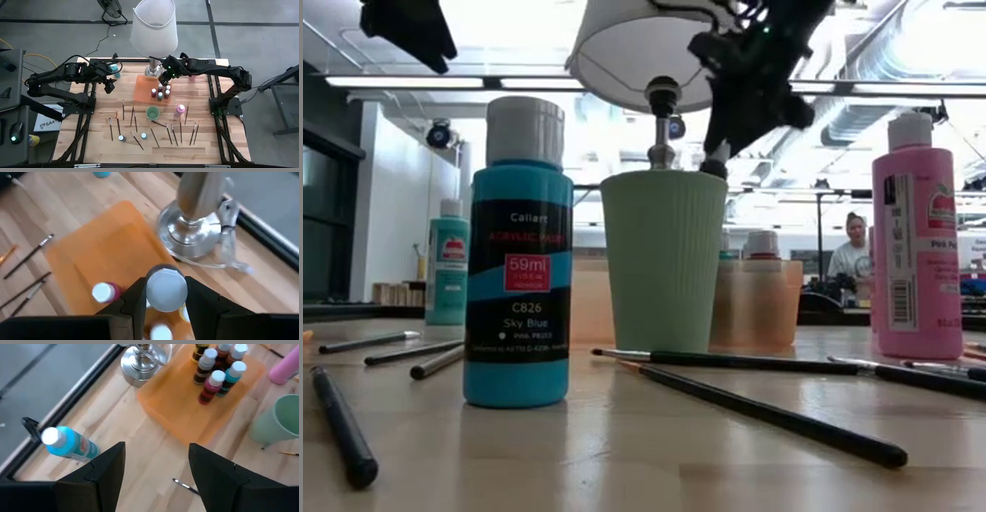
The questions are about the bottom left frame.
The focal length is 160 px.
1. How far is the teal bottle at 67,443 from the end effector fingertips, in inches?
7.6
